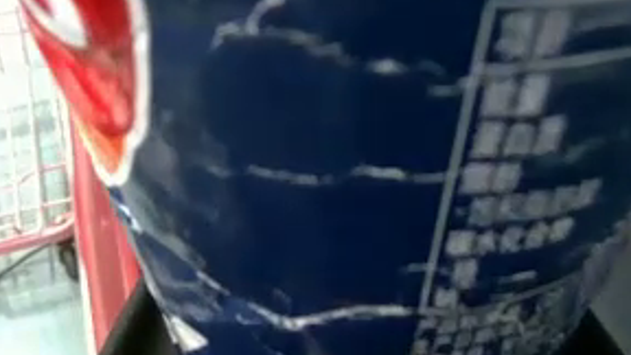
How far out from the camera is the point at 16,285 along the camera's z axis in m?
1.146

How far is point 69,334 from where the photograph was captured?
1.092 m

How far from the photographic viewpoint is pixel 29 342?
3.534 feet

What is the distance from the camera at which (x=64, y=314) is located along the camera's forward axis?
3.644 ft
